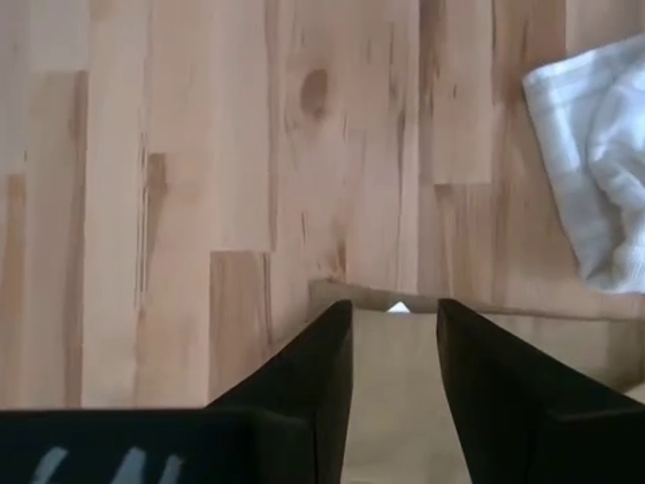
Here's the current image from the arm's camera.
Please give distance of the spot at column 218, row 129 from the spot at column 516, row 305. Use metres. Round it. 0.21 m
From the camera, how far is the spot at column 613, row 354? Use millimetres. 237 mm
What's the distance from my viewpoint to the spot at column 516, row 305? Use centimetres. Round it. 25 cm
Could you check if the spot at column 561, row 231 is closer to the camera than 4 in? no
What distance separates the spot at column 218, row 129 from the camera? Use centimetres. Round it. 28 cm
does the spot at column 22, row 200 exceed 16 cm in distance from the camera yes
